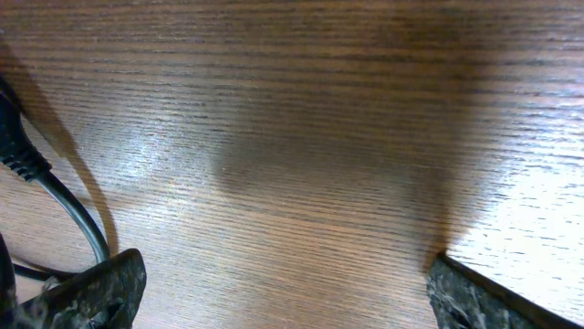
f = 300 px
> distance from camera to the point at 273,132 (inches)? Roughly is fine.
approx. 3 in
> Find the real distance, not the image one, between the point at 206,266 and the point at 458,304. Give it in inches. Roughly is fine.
approx. 4 in
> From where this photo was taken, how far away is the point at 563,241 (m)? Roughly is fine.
approx. 0.08 m
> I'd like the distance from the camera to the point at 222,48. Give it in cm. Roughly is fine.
approx. 8 cm
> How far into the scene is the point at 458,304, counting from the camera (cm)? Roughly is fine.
approx. 8 cm
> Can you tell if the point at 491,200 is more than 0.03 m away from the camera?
yes
